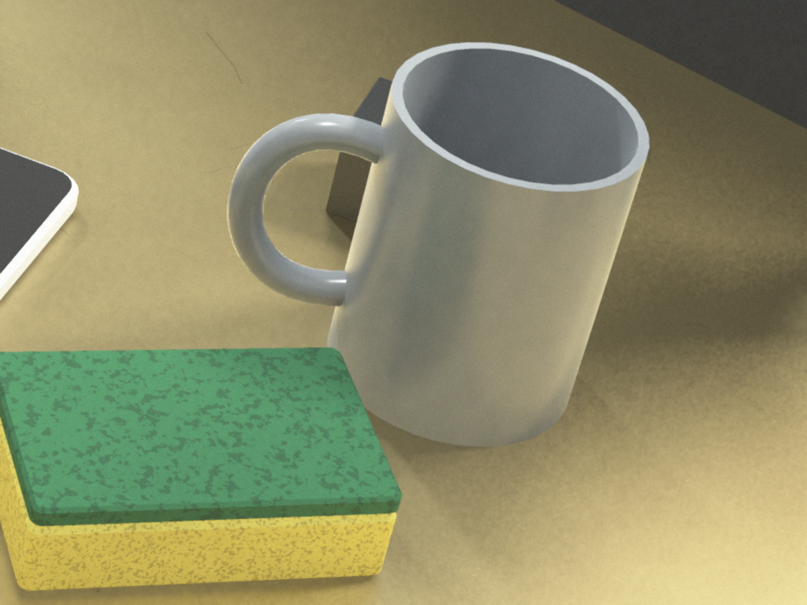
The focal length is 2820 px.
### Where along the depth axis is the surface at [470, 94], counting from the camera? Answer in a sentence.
The surface at [470, 94] appears at a camera distance of 0.790 m.

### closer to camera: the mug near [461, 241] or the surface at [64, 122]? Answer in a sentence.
Measured from the camera, the closer of the mug near [461, 241] and the surface at [64, 122] is the mug near [461, 241].

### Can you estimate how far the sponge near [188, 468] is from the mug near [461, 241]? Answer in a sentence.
The sponge near [188, 468] lies at a distance from the mug near [461, 241] of about 0.098 m.

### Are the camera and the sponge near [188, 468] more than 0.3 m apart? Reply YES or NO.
YES

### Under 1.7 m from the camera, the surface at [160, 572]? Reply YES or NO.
YES

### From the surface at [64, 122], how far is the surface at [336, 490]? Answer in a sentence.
Measured in 3D, the distance from the surface at [64, 122] to the surface at [336, 490] is 0.207 m.

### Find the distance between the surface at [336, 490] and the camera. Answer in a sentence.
In this image, the depth of the surface at [336, 490] is roughly 0.707 m.

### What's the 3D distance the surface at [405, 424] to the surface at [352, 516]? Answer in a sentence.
Going straight from the surface at [405, 424] to the surface at [352, 516] covers 0.071 m.

